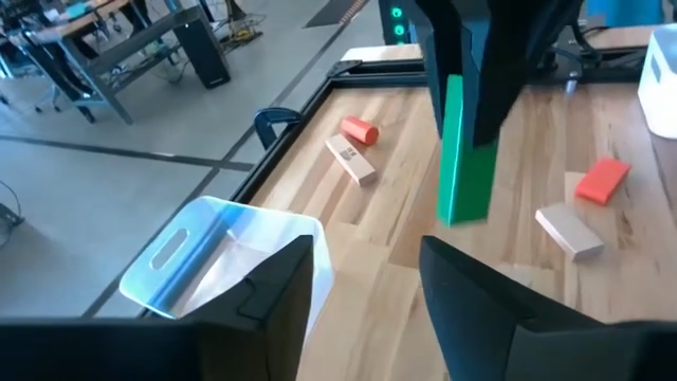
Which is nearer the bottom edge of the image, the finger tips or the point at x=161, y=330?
the point at x=161, y=330
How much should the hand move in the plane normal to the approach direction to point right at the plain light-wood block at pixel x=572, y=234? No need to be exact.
22 cm right, then 10 cm down
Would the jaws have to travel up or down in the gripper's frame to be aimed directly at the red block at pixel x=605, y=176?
down
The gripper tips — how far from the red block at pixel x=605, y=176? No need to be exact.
roughly 40 cm
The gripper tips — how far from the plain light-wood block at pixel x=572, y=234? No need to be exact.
roughly 32 cm
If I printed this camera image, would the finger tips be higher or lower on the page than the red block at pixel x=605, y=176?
lower
